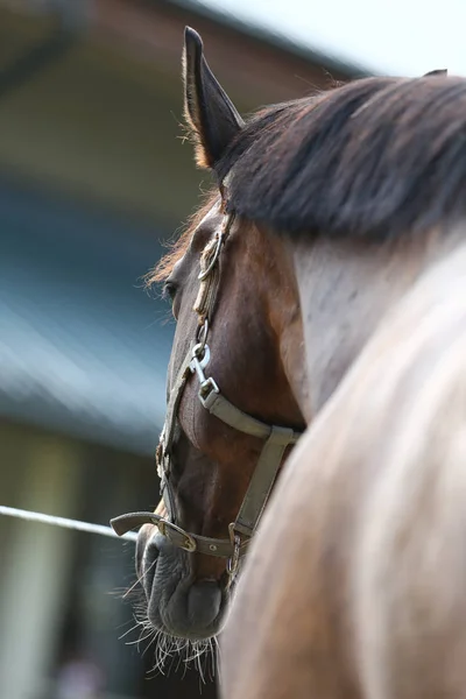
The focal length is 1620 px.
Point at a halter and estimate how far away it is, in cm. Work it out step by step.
Location: (226, 416)
Edges: (226, 213), (230, 580)
Size in the image = √((230 − 226)² + (580 − 213)²) = 367 px
True size ≈ 47.0 cm
Distance = focal length × true size ÷ size in the image = 1620 × 47.0 ÷ 367 = 207.5 cm
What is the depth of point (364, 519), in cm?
137.9
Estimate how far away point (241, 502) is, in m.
2.15
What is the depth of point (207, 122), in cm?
207.3
